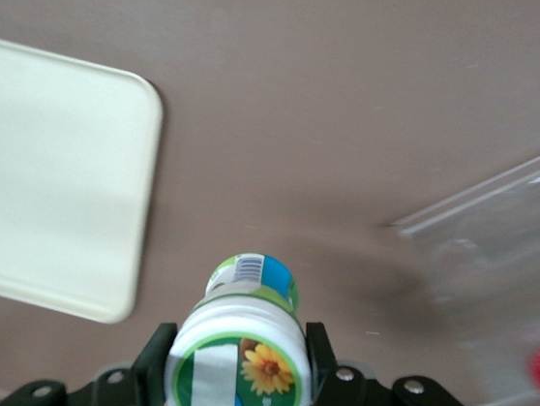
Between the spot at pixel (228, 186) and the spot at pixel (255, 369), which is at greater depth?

spot at pixel (228, 186)

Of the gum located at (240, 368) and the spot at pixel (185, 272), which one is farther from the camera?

spot at pixel (185, 272)

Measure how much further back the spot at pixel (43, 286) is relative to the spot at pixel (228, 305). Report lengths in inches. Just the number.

10.7

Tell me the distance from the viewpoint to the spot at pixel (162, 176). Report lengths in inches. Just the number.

14.8

